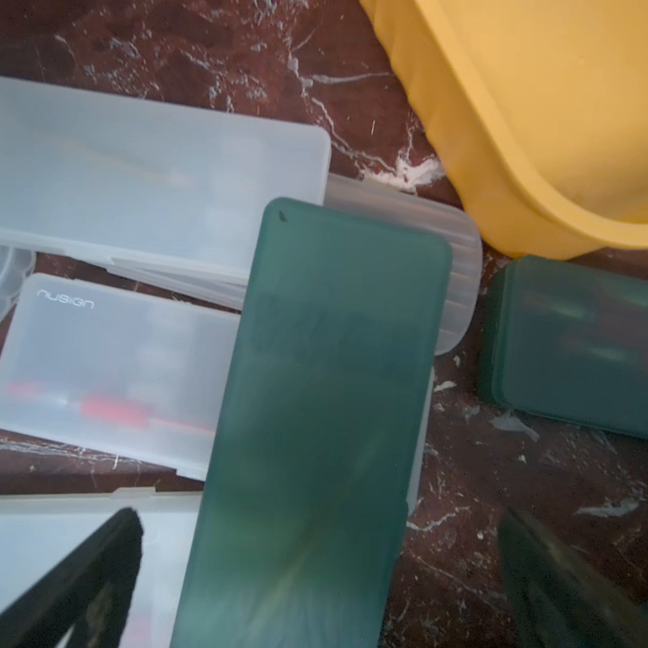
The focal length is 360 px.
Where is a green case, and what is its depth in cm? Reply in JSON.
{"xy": [303, 505], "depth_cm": 12.6}
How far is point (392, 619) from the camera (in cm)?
17.5
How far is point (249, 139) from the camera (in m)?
0.164
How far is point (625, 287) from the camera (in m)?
0.178
